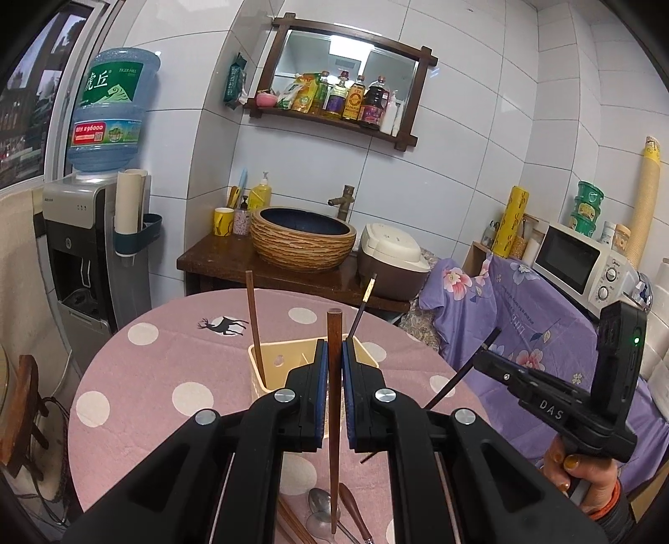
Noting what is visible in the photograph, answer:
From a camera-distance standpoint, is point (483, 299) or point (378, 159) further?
point (378, 159)

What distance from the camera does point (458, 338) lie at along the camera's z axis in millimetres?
809

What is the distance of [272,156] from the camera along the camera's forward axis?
3.334ft

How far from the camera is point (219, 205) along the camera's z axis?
100.0 cm

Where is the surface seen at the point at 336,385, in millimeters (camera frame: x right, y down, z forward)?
(1, 50, 116)

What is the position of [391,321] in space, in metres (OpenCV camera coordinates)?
(0.201, 0.144, 0.890)

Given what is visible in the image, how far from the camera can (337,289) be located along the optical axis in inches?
31.15

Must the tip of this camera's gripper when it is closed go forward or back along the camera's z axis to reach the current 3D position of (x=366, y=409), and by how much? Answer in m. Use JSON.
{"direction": "back", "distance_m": 0.056}

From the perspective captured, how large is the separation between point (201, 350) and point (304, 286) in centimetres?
40.0

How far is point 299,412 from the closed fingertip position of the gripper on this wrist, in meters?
0.060

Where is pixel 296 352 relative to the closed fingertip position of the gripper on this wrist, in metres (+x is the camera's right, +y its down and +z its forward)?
(-0.047, 0.053, 0.176)

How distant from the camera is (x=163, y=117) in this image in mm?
560

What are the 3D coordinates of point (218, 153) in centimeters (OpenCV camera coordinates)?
(-45.0, -48.8, 82.7)

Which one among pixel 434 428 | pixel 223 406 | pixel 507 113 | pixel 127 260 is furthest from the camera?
pixel 507 113

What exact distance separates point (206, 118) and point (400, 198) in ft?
2.931

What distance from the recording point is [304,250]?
0.769 metres

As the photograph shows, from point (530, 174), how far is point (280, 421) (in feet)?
5.132

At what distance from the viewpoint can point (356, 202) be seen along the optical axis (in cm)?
113.5

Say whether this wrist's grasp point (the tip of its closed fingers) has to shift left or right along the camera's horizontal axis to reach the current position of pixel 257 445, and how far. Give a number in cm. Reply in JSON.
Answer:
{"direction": "left", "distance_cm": 2.0}

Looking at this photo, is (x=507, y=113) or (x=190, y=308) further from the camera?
(x=507, y=113)

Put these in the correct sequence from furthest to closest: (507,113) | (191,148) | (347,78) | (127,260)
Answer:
(507,113) > (347,78) > (191,148) > (127,260)

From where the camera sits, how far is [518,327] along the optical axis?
0.812 meters

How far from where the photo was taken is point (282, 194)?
1.096 m

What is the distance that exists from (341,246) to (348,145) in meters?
0.524

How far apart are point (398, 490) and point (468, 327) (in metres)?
0.900

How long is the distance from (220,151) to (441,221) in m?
1.067
